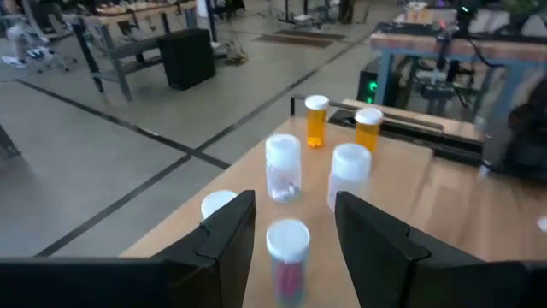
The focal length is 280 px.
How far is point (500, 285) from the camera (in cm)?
3.9
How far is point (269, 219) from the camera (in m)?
0.258
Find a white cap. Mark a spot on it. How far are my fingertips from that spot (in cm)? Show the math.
Where the fingertips would meet: at (301, 205), depth: about 11.0 cm
White cap: at (287, 233), depth: about 17.1 cm
Ahead = object depth - fingertip depth = 17.1 - 11.0 = 6.1 cm
Right of the fingertips: about -0.3 cm
Down from the fingertips: about 2.9 cm
Total distance = sqrt(ahead^2 + right^2 + down^2) = sqrt(6.1^2 + (-0.3)^2 + 2.9^2) = 6.8 cm
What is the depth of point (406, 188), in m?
0.282
